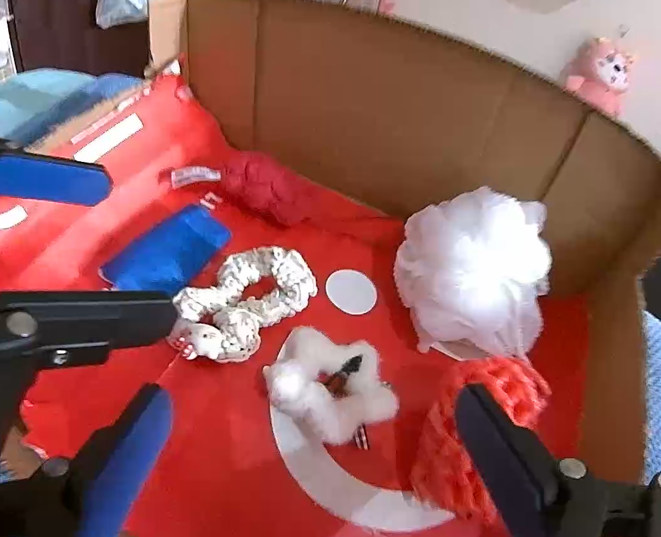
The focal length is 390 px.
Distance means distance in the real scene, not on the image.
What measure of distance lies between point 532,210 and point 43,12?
1261mm

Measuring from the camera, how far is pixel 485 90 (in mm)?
188

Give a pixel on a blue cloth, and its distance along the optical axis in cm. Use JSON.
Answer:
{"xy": [165, 254], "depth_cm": 20.6}

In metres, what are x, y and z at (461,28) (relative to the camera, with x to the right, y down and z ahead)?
(0.378, -0.684, 0.906)

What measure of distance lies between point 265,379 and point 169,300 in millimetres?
101

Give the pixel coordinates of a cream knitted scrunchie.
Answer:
(242,298)

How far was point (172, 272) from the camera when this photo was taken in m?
0.202

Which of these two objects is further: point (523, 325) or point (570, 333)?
point (570, 333)

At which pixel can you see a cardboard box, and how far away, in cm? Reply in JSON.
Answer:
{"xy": [407, 95], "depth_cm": 21.2}

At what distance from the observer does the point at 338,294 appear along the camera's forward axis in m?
0.226

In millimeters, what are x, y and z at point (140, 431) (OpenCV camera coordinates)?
(-47, 40, 82)

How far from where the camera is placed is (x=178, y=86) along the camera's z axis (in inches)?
10.53

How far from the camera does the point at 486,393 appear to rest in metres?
0.095

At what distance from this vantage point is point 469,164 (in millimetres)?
223

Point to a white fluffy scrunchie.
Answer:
(329,386)

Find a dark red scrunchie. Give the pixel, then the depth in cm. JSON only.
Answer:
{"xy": [273, 187], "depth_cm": 23.8}

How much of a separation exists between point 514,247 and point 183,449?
0.187 metres

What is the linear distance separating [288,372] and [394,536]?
9.2 cm

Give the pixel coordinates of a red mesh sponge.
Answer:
(442, 454)

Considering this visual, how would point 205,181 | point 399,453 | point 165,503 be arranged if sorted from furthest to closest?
point 205,181 → point 399,453 → point 165,503

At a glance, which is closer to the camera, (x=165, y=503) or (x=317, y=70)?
(x=165, y=503)

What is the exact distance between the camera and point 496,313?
18.4 cm

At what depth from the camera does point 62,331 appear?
0.232 feet
